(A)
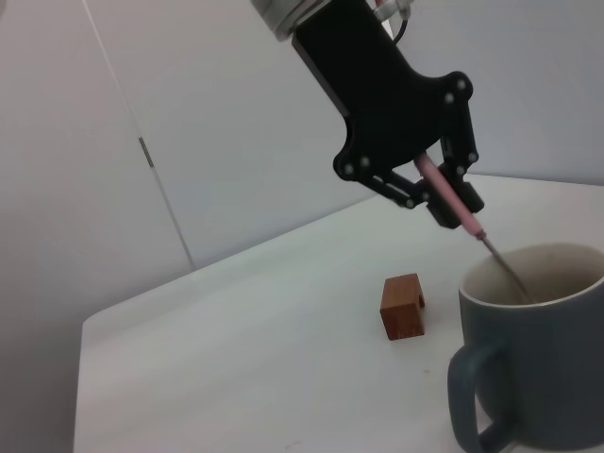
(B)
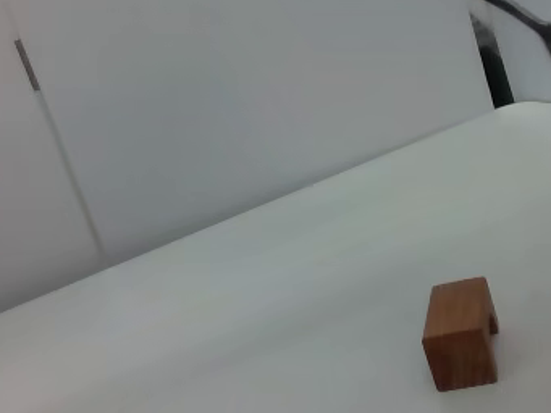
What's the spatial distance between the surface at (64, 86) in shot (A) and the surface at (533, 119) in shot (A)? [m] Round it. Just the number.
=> 0.60
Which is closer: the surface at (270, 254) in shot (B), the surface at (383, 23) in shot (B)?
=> surface at (270, 254) in shot (B)
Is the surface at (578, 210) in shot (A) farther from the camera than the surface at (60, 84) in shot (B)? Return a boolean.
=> false
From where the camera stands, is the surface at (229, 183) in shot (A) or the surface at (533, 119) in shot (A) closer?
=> surface at (533, 119) in shot (A)
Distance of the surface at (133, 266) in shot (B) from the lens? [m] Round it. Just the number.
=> 0.83
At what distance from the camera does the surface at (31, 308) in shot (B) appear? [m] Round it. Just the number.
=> 0.81
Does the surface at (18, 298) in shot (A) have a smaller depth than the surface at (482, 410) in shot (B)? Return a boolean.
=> false
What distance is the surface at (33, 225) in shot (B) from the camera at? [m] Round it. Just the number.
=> 0.84
